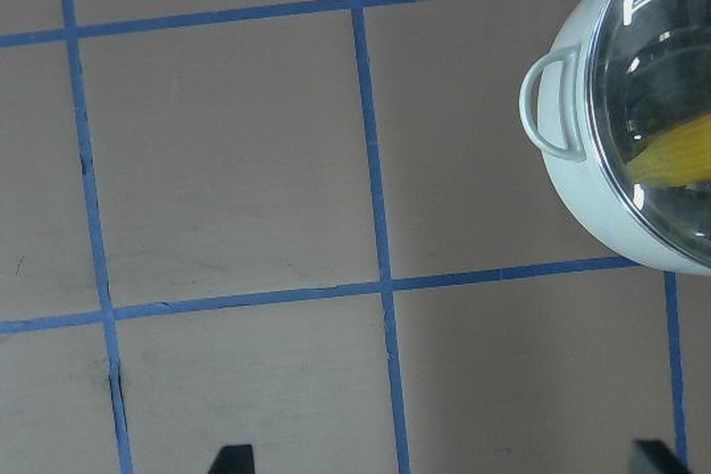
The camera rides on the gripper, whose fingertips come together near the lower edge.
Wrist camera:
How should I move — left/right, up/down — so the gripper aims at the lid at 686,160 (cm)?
19.0 centimetres to the right / 8.1 centimetres up
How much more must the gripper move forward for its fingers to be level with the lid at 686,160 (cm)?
About 26.4 centimetres
